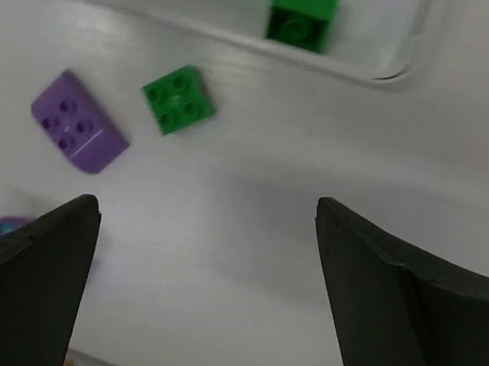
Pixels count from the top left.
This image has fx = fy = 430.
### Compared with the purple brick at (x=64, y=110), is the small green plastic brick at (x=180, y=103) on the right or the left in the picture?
right

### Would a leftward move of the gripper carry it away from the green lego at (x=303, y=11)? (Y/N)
Y

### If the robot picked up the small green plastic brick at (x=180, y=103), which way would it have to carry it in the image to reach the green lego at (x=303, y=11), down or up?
up

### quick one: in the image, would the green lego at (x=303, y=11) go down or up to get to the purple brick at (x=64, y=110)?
down

